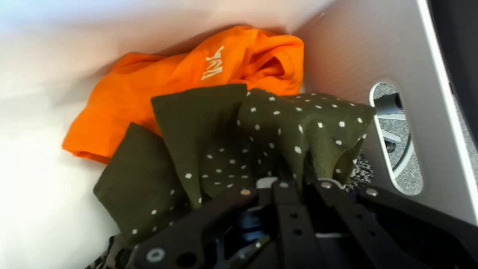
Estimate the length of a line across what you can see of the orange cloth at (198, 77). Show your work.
Physical size ≈ 22.2 cm
Edge pixels: (70, 125), (301, 40)
Size in pixels = √((301 − 70)² + (125 − 40)²) = 246 px
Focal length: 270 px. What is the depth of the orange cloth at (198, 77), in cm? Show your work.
Depth = focal length × physical size ÷ size in pixels = 270 × 22.2 ÷ 246 = 24.4 cm
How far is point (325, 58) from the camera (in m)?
0.280
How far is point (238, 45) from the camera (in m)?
0.230
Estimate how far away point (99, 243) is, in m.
0.255
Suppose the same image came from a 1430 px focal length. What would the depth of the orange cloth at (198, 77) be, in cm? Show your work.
Depth = focal length × physical size ÷ size in pixels = 1430 × 22.2 ÷ 246 = 129.0 cm
